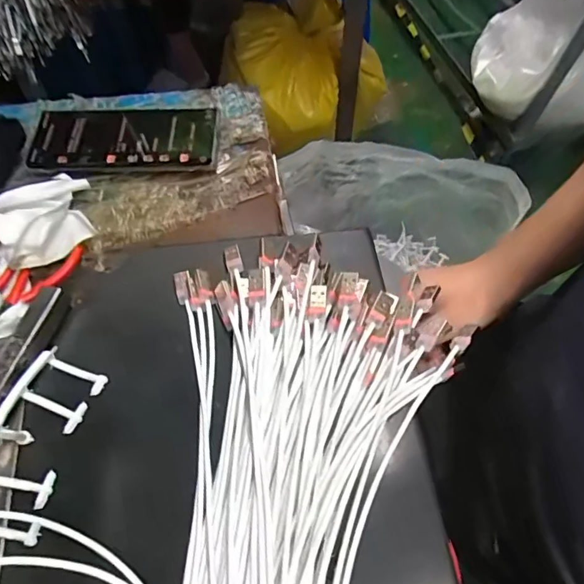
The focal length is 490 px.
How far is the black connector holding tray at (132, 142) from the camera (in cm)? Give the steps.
Edges: (31, 142), (215, 140)
Actual span ≈ 16.3 cm
Apparent span = √((215 − 31)² + (142 − 140)²) = 184 px
Distance from the camera = focal length × actual span / apparent span = 490 × 16.3 / 184 = 43.4 cm
